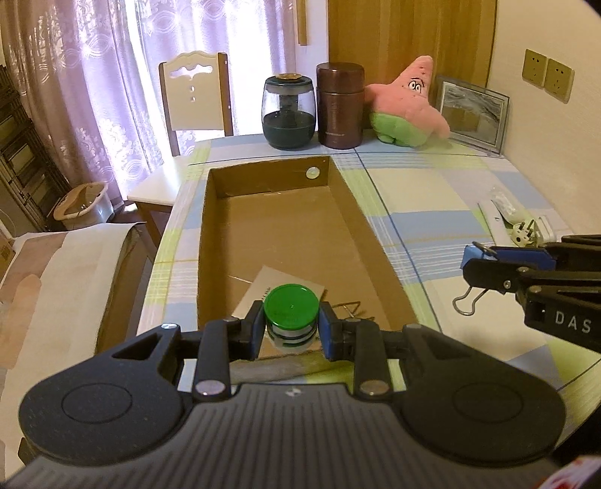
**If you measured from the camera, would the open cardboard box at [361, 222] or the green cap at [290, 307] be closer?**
green cap

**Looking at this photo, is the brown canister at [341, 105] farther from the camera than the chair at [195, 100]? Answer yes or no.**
No.

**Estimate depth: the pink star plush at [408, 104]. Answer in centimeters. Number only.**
54.2

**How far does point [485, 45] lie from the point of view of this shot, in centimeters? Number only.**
50.7

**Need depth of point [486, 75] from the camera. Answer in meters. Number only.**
0.576

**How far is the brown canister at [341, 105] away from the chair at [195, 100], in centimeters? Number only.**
86.0

